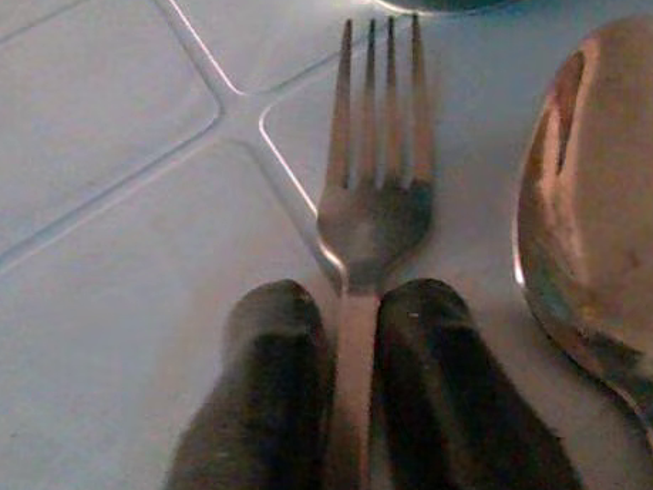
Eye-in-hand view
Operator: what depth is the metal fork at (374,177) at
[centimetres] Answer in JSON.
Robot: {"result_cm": 12.4}
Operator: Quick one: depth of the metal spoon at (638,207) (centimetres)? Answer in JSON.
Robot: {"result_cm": 10.1}
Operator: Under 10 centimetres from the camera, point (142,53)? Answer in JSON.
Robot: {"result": false}
